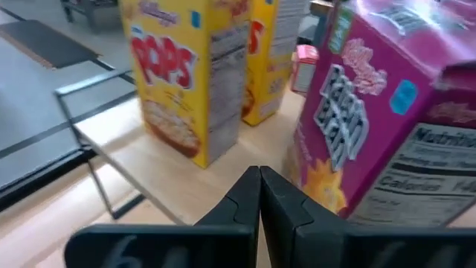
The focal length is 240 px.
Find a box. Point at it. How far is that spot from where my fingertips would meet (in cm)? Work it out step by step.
Where the fingertips would meet: at (262, 178), depth ~ 11.0 cm
Box: at (187, 34), depth ~ 12.9 cm
Forward = object depth - fingertip depth = 12.9 - 11.0 = 1.9 cm
Right of the fingertips ~ -3.8 cm
Down from the fingertips ~ -7.4 cm
Total distance = sqrt(forward**2 + right**2 + down**2) = sqrt(1.9**2 + (-3.8)**2 + (-7.4)**2) = 8.5 cm
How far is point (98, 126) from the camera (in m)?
0.22
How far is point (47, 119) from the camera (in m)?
1.71
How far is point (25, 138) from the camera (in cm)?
154.1
